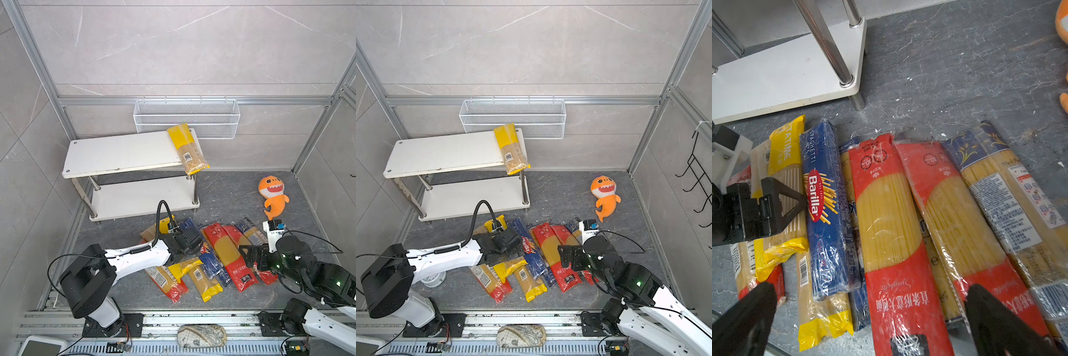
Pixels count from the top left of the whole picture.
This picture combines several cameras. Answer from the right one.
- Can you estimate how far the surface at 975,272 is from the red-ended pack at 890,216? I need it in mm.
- About 111 mm, straight-line.
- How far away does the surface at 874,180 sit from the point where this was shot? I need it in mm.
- Approximately 289 mm.
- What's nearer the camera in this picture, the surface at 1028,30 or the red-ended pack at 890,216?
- The red-ended pack at 890,216 is the nearer one.
